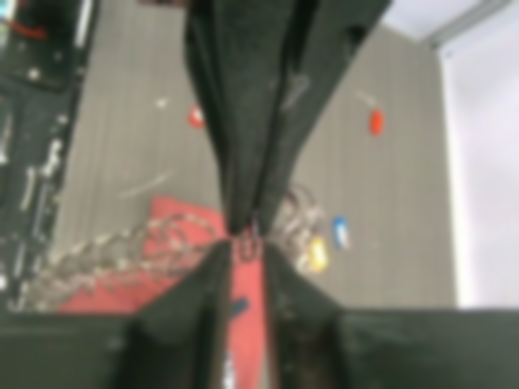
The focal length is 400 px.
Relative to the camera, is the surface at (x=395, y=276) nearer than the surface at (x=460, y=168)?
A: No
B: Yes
B
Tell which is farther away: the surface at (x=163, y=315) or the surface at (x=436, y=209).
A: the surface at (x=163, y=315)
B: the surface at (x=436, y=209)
B
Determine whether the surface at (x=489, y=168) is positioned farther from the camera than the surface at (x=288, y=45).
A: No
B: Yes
B
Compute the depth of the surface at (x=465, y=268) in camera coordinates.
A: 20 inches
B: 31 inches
B
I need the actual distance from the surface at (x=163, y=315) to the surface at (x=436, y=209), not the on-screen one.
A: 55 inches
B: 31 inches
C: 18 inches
B
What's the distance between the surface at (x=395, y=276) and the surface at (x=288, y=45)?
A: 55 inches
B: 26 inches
B
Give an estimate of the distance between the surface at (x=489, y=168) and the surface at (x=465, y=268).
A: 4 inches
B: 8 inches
B
